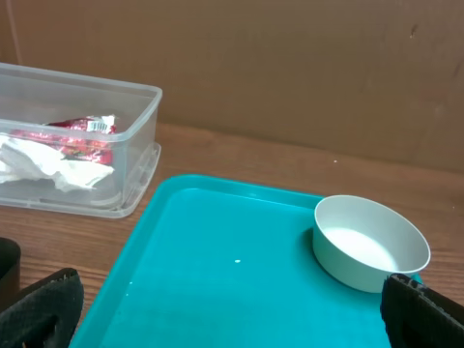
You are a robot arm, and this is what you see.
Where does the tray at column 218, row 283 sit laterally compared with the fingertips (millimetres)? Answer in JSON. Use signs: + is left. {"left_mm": 14}
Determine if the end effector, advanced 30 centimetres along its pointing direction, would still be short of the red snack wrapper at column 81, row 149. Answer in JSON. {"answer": false}
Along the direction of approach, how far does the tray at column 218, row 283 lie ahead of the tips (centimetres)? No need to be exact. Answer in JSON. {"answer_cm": 15}
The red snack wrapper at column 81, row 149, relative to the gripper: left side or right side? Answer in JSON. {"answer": "left"}
